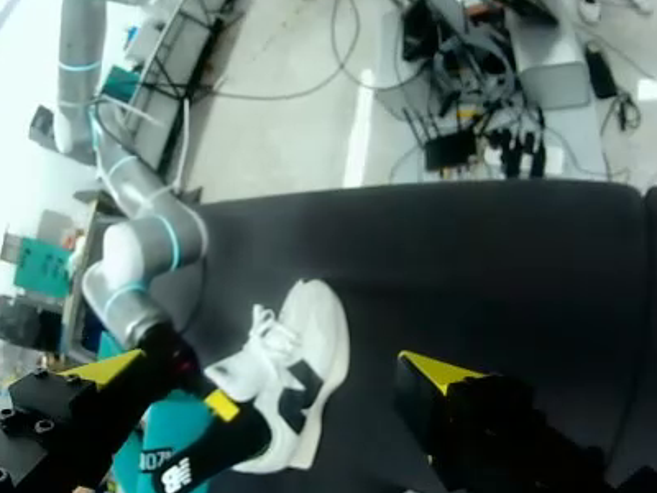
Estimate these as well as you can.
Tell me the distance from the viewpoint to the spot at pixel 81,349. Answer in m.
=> It's about 2.205 meters away.
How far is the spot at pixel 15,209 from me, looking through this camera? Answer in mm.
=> The camera is 2043 millimeters from the spot at pixel 15,209.
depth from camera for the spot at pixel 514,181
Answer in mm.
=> Roughly 368 millimeters from the viewpoint.
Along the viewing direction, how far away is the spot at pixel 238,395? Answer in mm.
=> Maybe 377 millimeters.
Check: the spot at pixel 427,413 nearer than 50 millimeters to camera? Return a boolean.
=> false
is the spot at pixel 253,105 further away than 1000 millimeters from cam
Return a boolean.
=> true
